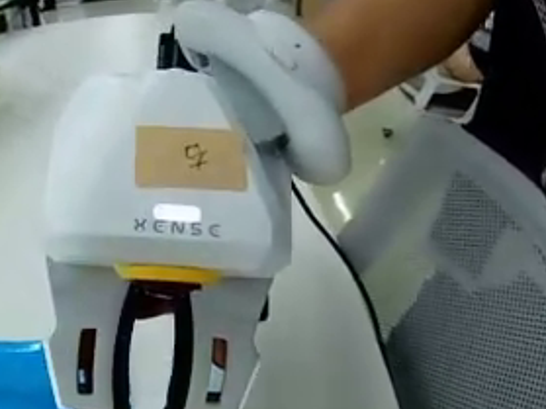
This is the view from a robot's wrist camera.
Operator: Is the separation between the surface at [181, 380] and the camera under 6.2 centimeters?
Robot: No
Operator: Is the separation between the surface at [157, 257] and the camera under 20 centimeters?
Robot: Yes
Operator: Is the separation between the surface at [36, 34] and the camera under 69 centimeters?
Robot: No
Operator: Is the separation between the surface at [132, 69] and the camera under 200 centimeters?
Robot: Yes
